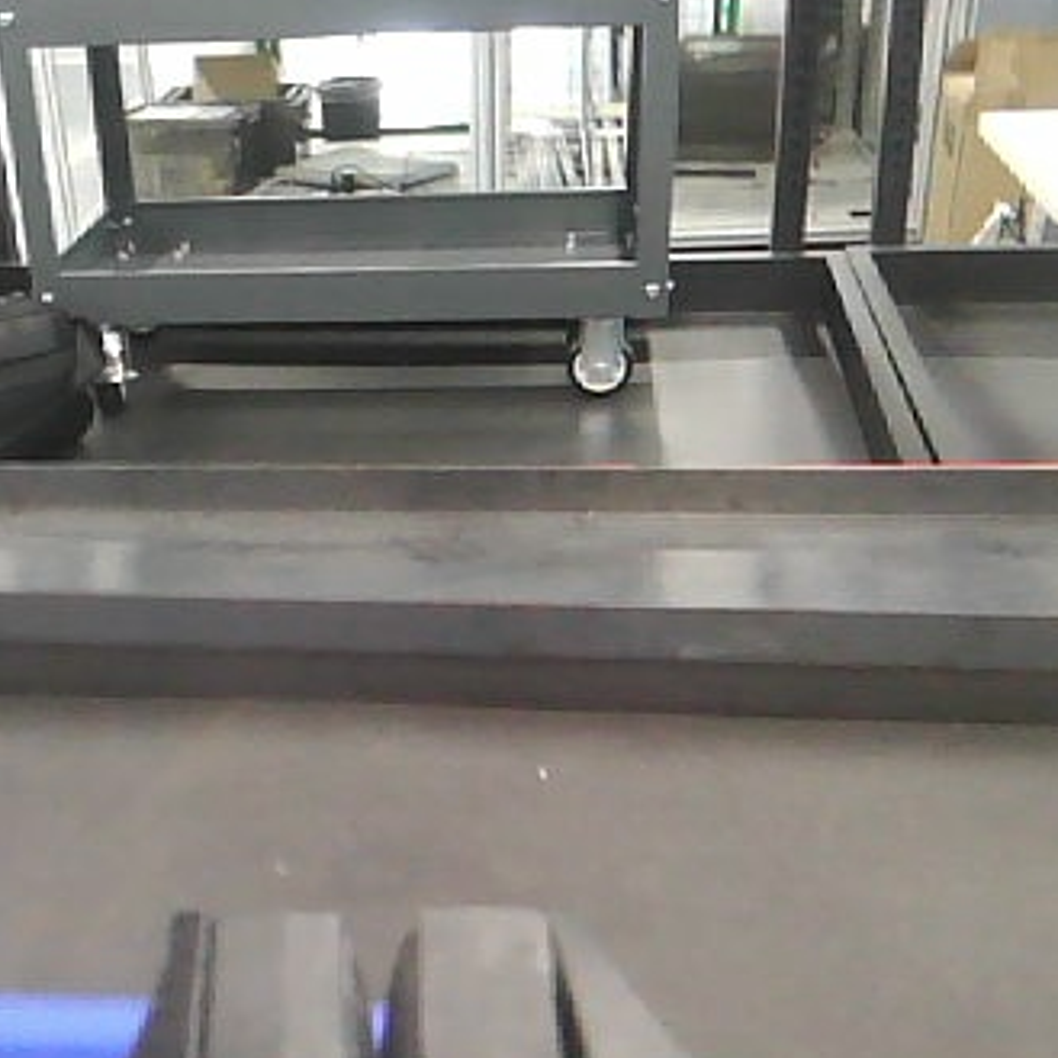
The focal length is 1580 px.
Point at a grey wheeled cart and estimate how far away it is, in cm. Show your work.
Location: (583, 255)
Endpoints: (8, 130), (673, 130)
Size in pixels = 673 - 8 = 665 px
Actual size ≈ 66.9 cm
Depth = focal length · actual size / size in pixels = 1580 · 66.9 / 665 = 159.0 cm
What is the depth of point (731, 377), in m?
1.756
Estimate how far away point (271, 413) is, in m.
1.750
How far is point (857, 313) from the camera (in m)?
1.786
